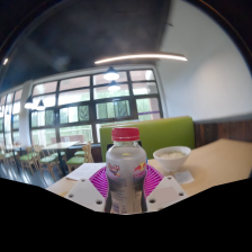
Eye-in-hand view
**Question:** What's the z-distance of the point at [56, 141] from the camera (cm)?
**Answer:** roughly 259.5 centimetres

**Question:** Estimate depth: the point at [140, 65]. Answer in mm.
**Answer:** roughly 2734 millimetres

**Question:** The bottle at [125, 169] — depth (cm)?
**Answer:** roughly 9.2 centimetres

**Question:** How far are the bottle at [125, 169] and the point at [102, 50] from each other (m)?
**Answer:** roughly 2.856 metres

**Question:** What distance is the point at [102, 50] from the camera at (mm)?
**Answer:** roughly 1975 millimetres

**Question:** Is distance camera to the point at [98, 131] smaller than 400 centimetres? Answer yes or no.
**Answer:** yes

